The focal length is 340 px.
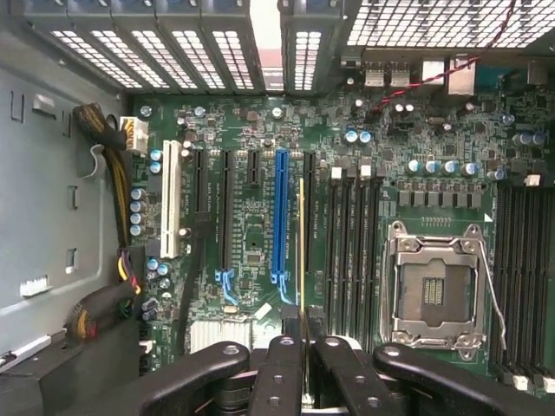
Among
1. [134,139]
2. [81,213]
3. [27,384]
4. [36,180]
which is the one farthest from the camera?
[134,139]

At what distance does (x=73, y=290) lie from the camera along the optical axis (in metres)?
0.207

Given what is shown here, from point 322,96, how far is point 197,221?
0.130 metres

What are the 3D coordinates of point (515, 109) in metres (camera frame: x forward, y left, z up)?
(0.250, -0.177, 0.076)

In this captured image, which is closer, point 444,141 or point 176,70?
point 176,70

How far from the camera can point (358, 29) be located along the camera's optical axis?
196mm

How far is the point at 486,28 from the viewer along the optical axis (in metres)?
0.189

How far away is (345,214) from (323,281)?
53 millimetres

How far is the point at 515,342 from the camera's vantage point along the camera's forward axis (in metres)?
0.249

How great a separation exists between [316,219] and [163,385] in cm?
18.7

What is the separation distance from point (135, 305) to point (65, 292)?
5.6cm

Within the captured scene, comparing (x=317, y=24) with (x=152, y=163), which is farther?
(x=152, y=163)

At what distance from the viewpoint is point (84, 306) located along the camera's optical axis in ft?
0.641

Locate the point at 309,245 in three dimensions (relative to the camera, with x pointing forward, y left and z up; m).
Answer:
(0.256, -0.024, -0.025)

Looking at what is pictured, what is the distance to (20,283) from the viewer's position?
166 mm

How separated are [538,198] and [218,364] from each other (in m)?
0.263

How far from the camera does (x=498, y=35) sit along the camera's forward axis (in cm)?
16.9

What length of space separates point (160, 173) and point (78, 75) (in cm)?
8.2

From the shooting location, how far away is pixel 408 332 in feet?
0.824

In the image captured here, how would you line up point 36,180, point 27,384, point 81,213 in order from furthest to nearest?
1. point 81,213
2. point 36,180
3. point 27,384

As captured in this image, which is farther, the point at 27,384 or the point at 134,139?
the point at 134,139

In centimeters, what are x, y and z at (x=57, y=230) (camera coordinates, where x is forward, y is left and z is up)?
(19.2, 12.4, -1.1)

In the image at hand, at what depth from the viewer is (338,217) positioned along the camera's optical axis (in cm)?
25.5
